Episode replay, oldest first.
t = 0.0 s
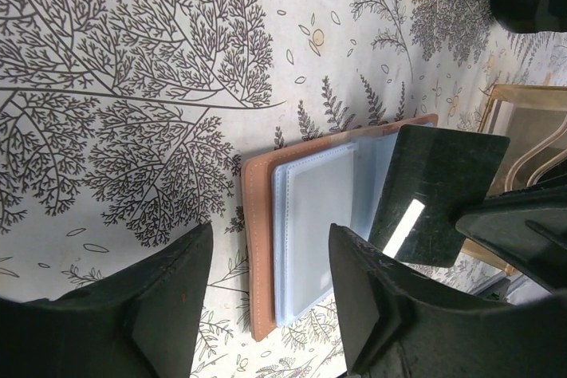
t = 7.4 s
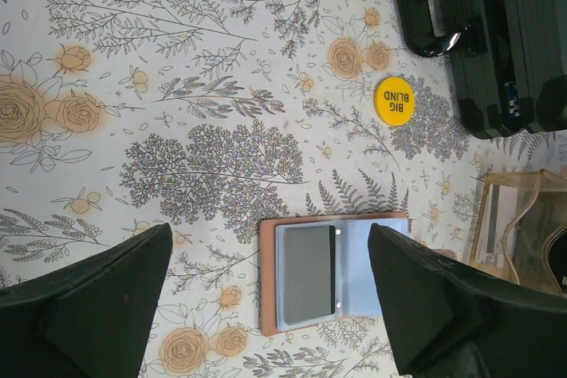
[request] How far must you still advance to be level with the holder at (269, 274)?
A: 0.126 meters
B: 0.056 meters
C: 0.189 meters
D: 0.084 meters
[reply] B
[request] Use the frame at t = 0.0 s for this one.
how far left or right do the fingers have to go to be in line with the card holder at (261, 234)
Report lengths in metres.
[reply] 0.005 meters left.
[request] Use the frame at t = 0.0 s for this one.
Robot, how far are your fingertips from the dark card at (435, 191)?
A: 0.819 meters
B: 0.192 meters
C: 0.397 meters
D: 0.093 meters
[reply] D
